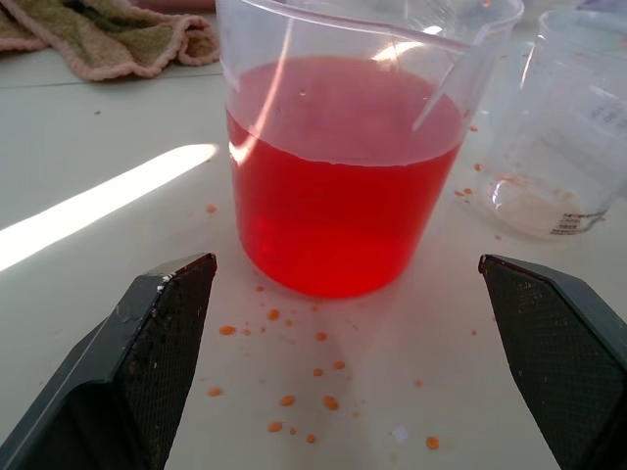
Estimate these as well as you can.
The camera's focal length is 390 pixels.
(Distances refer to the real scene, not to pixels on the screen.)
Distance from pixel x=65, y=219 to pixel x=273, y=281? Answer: Roughly 10.2 cm.
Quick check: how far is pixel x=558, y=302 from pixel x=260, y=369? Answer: Roughly 9.5 cm.
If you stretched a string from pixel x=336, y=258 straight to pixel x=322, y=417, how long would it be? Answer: Roughly 5.3 cm.
